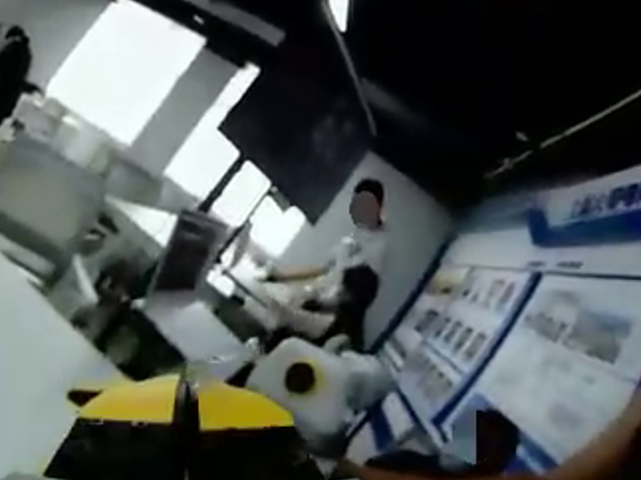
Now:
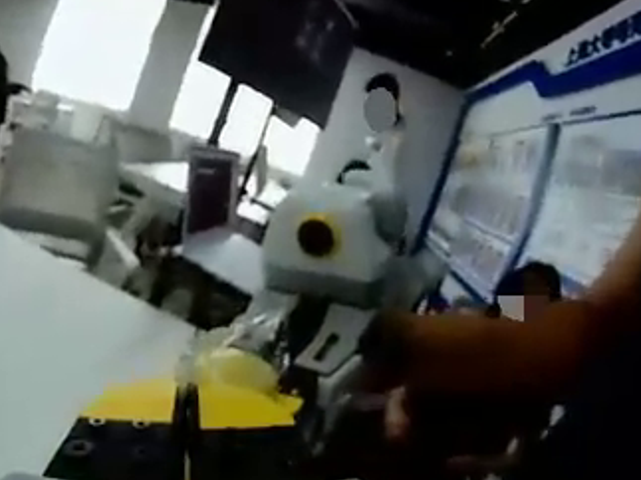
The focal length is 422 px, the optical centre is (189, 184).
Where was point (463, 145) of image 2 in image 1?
[442, 270]
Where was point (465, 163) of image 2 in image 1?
[439, 288]
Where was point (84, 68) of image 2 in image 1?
[100, 91]
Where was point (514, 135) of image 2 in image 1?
[495, 273]
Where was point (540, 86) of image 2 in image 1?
[535, 232]
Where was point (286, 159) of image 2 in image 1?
[267, 239]
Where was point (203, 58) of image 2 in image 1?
[221, 128]
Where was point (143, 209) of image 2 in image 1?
[115, 246]
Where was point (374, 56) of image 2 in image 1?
[381, 161]
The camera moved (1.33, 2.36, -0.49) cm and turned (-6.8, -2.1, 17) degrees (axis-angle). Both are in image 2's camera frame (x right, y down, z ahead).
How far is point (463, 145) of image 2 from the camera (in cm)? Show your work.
In image 1: (442, 270)
Lens distortion: too large to triangulate
Depth by eye ≈ 346.8 cm
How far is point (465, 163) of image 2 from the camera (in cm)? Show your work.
In image 1: (439, 288)
Lens distortion: too large to triangulate
Depth by eye ≈ 327.9 cm
